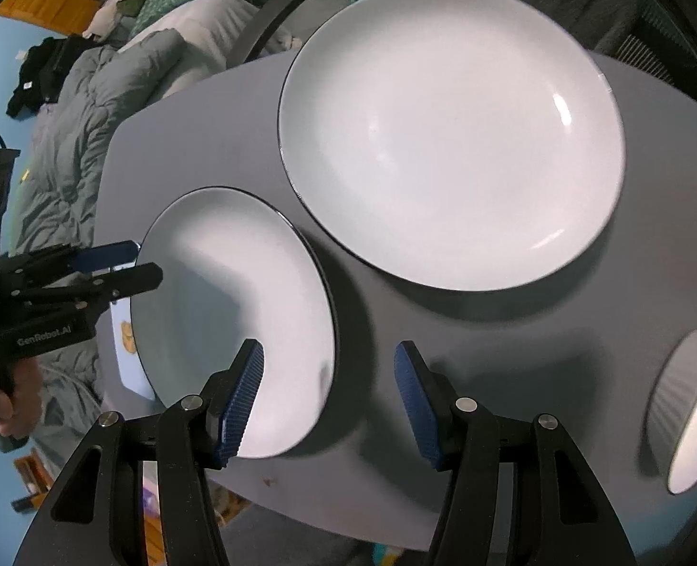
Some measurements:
(1) Estimate depth: the single plate seen at (x=239, y=318). Use cm. Reply in plain English.
Solution: The z-distance from the camera to the single plate seen at (x=239, y=318) is 18.0 centimeters.
(2) From the viewpoint of this shot, is point (x=309, y=490) under 9 centimeters away? (yes/no)
Solution: no
(3) Is point (x=213, y=134) nearer the camera than point (x=433, y=401), or is it the reverse? Reply in plain English.
Solution: Between point (x=213, y=134) and point (x=433, y=401), the one that comes first in depth is point (x=433, y=401).
(4) Any idea how far point (x=309, y=490) is from the single plate seen at (x=239, y=318) in cm? Reply in plain English.
Solution: A straight line from point (x=309, y=490) to the single plate seen at (x=239, y=318) would be 13.7 centimeters long.
(5) Point (x=248, y=303) closer than 8 centimeters to the lens? (yes/no)
Solution: no
(6) When you look at this picture and think about how far things are from the camera, which would you say is nearer, point (x=302, y=293) or point (x=164, y=128)? Reply in plain English.
Solution: Out of point (x=302, y=293) and point (x=164, y=128), closest to the camera is point (x=302, y=293).
(7) What's the camera's distance to point (x=523, y=109) in cm? Reply in plain English.
Solution: Measured from the camera, point (x=523, y=109) is 11.5 centimeters away.
